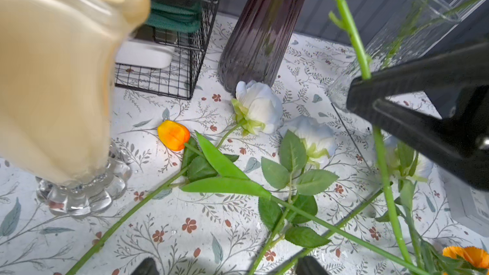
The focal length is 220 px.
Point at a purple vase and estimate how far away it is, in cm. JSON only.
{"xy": [250, 59], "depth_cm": 33.5}
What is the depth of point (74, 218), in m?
0.23
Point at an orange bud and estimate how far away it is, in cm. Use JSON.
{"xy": [172, 132], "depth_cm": 29.3}
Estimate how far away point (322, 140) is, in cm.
31.8
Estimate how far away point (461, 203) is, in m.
0.38
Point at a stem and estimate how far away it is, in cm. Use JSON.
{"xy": [346, 235], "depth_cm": 28.7}
